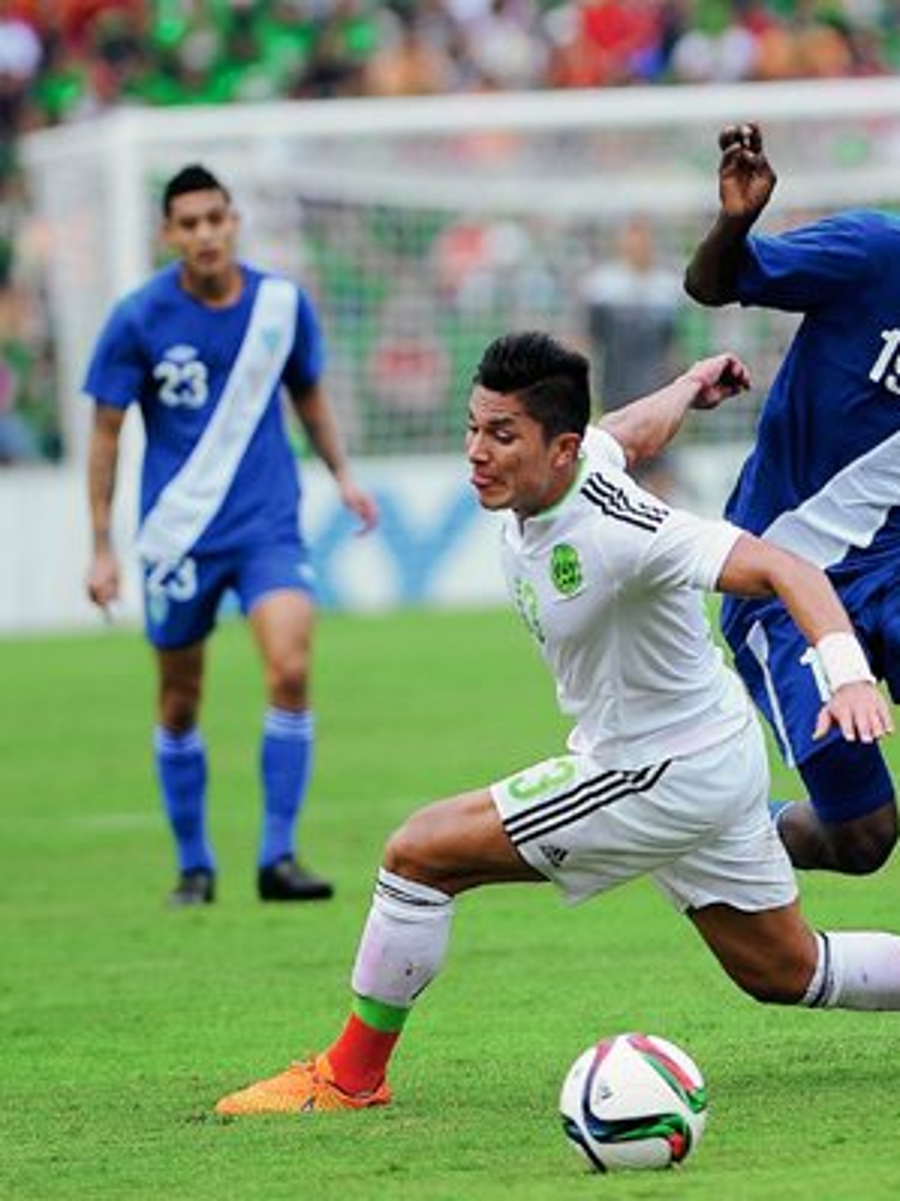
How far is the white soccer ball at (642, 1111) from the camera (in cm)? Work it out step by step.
Endpoints: (558, 1102), (707, 1102)
True size ≈ 31.8 cm
Apparent size = 707 − 558 = 149 px
Focal length ≈ 7170 px
Depth = focal length × true size ÷ apparent size = 7170 × 31.8 ÷ 149 = 1530.2 cm
